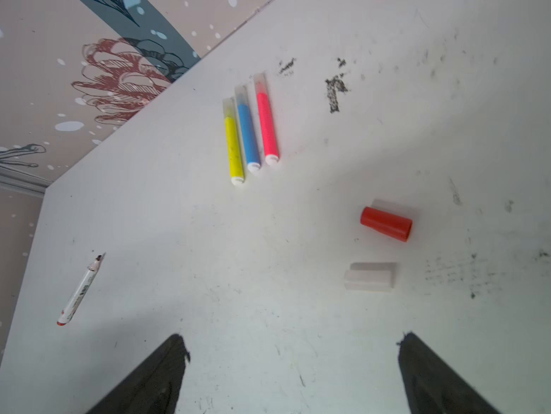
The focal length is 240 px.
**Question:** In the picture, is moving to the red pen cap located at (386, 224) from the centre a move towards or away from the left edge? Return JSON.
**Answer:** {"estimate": "away from"}

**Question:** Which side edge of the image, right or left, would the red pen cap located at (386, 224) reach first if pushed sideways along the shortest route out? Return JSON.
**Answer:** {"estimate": "right"}

